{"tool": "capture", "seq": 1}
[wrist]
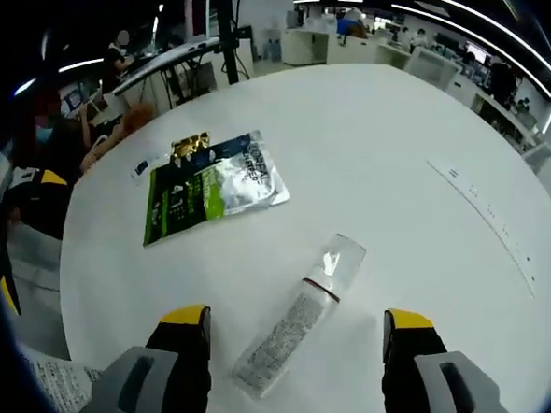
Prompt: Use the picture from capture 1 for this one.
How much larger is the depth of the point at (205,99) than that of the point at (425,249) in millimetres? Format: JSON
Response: {"result_mm": 237}

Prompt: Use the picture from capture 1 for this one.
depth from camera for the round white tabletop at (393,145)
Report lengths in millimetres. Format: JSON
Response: {"result_mm": 232}

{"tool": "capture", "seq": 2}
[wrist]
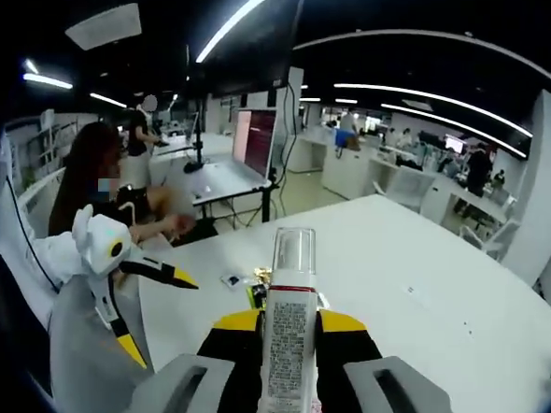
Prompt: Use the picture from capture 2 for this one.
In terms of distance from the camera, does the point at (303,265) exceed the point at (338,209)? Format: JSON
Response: {"result": false}

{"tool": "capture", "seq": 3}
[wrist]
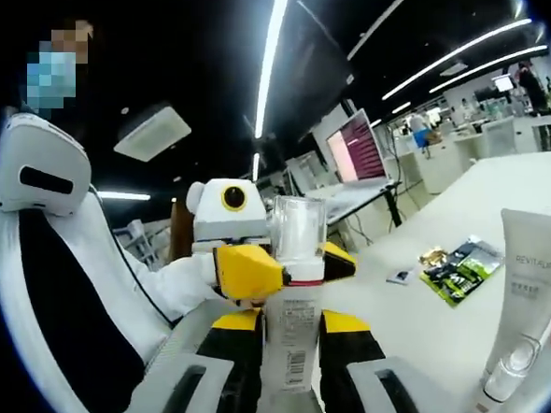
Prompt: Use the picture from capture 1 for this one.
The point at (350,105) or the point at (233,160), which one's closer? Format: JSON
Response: {"result": "point at (233,160)"}

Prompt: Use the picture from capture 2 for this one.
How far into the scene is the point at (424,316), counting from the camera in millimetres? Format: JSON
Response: {"result_mm": 316}

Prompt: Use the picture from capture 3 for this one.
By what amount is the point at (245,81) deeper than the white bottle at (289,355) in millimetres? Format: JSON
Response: {"result_mm": 2268}

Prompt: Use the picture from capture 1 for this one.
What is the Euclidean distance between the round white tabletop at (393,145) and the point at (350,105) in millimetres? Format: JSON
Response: {"result_mm": 128}

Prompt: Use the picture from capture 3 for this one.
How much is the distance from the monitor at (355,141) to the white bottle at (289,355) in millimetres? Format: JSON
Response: {"result_mm": 695}

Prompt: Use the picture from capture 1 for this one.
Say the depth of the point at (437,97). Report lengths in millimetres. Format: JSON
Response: {"result_mm": 394}

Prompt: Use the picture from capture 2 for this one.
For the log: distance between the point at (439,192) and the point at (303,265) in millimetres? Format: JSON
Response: {"result_mm": 2345}

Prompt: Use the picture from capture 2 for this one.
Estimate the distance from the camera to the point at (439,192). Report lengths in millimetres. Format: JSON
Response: {"result_mm": 1626}

